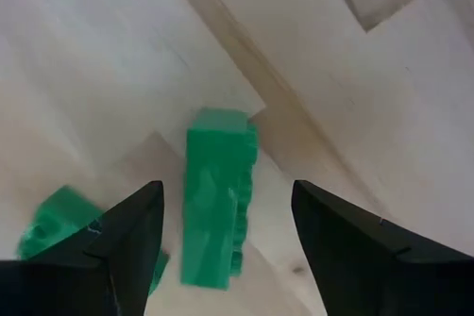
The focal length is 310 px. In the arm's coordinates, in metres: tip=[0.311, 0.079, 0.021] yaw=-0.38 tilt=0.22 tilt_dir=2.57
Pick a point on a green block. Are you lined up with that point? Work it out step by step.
Green block: at (217, 203)
Spot straight below the gripper: (236, 195)
Gap right in the image ≈ -0.007 m
Gap up in the image ≈ -0.003 m
Image right, in the arm's axes = (cos(yaw), sin(yaw)) = (cos(-0.38), sin(-0.38)) = (0.929, -0.371)
Image up, in the arm's axes = (-sin(yaw), cos(yaw)) = (0.371, 0.929)
Move = gap right × image right + gap up × image up = -0.007 × (0.929, -0.371) + (-0.003) × (0.371, 0.929) = (-0.008, 0.000) m
Goal = tip + move = (0.311, 0.079) + (-0.008, 0.000) = (0.303, 0.079) m
Distance to move = √((-0.008)² + 0.000²) = 0.008 m
Lined up (within 0.02 m)? 0.008 < 0.02, so yes
